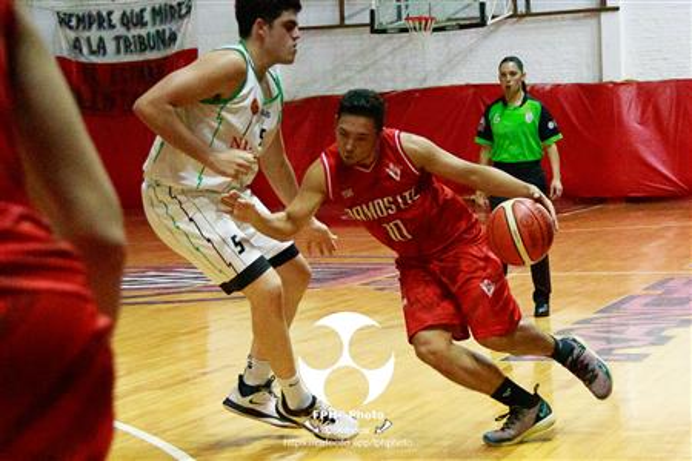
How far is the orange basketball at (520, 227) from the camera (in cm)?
536.3
